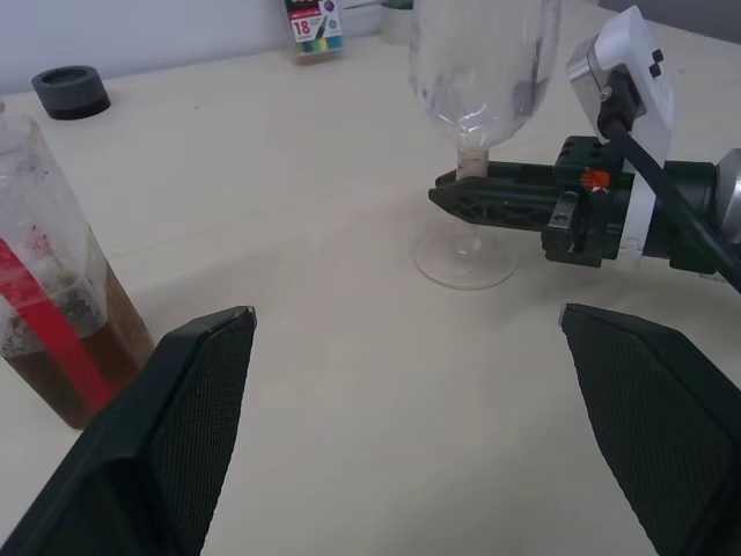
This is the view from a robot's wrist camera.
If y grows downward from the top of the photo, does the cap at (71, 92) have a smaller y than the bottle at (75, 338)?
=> Yes.
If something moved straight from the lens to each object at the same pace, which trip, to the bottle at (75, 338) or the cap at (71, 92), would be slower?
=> The cap.
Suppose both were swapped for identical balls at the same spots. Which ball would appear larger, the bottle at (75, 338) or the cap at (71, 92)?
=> The bottle.
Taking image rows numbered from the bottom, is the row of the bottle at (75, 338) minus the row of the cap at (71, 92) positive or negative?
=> Negative.
